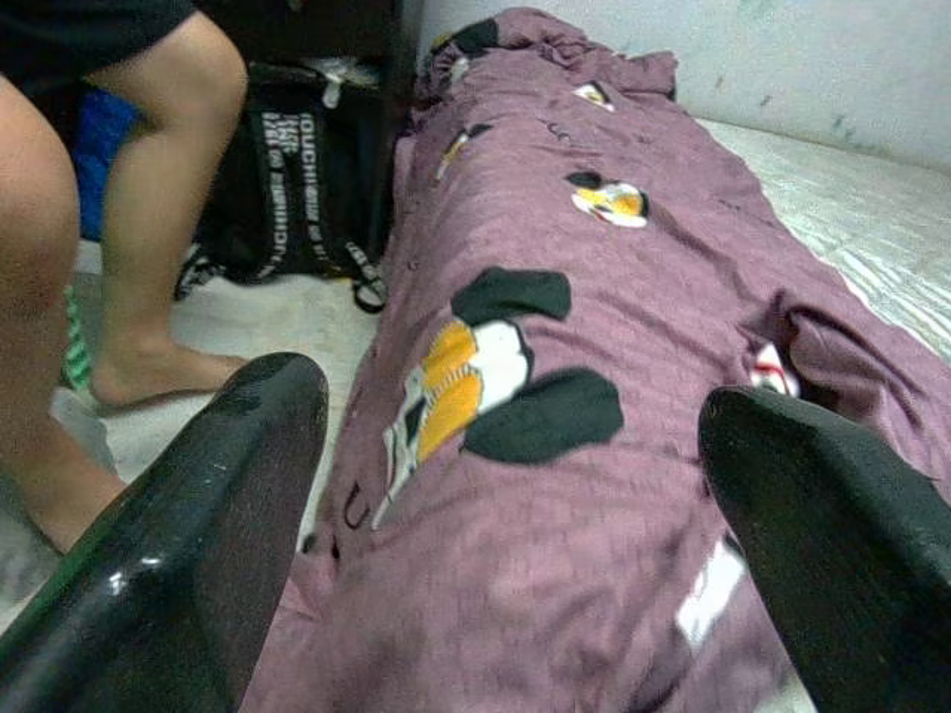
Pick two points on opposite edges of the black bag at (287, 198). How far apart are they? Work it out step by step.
Actual size: about 36.8 cm
Edges: (282, 273), (296, 67)
Apparent size = sqrt((296 - 282)^2 + (273 - 67)^2) = 206 px
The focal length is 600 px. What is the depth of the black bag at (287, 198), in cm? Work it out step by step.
Distance = focal length * actual size / apparent size = 600 * 36.8 / 206 = 107.2 cm
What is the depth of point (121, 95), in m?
0.675
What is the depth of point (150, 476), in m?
0.064
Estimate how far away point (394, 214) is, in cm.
119.7
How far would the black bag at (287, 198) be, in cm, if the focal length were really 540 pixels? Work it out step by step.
Distance = focal length * actual size / apparent size = 540 * 36.8 / 206 = 96.5 cm
